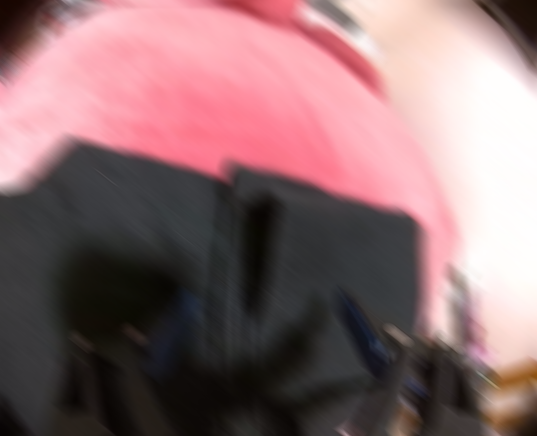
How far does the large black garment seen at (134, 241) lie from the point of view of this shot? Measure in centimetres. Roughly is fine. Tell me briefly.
Depth: 11 centimetres.

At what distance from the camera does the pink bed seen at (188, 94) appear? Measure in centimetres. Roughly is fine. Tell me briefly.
16 centimetres from the camera.

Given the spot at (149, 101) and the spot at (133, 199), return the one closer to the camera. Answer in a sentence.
The spot at (133, 199) is closest.

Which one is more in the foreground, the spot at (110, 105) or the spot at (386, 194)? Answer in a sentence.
The spot at (110, 105) is closer.

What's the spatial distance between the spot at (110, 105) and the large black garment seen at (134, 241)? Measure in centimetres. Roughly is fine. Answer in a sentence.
That's roughly 13 centimetres.

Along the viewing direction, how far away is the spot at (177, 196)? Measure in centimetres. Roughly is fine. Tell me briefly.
Around 13 centimetres.

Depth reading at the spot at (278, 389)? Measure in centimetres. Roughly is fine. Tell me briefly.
About 10 centimetres.

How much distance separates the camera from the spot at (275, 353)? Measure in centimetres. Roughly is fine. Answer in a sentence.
The spot at (275, 353) sits about 11 centimetres away.

